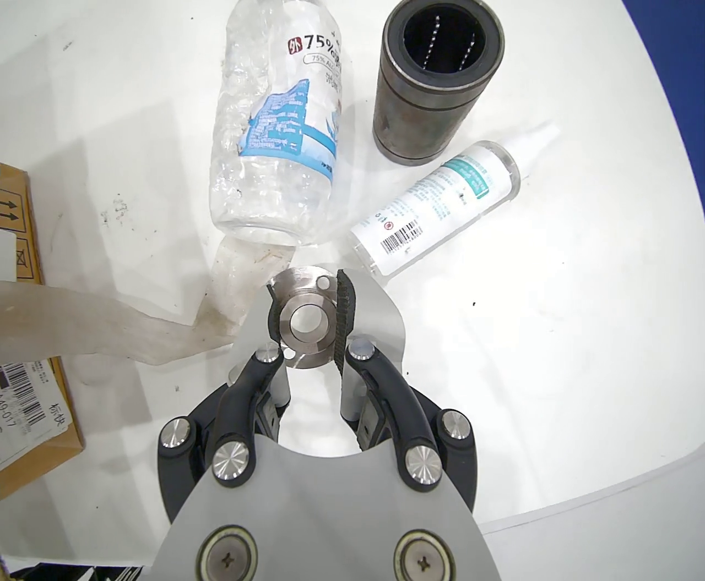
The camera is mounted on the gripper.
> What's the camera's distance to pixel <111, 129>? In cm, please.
19.5 cm
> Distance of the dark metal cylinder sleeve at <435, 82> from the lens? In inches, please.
4.1 in
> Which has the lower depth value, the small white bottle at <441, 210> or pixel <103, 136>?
The small white bottle at <441, 210>
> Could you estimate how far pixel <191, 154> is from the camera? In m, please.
0.189 m
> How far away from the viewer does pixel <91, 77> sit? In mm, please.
197 mm
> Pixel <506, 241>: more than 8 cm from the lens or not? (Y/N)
Y
